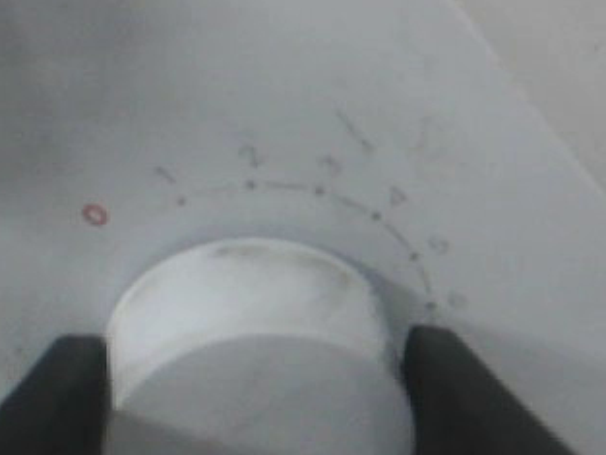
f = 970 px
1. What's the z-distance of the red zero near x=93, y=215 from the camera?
106 millimeters.
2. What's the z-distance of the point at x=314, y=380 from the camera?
101 millimeters.
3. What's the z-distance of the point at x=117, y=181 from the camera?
104 millimeters.
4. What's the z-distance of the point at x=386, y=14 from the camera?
102 millimeters.
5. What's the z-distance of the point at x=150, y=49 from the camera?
97 millimeters.
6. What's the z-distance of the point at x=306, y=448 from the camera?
105 millimeters.
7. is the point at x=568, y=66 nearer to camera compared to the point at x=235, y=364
No.
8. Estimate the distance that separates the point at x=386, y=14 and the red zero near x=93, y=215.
39 millimeters.
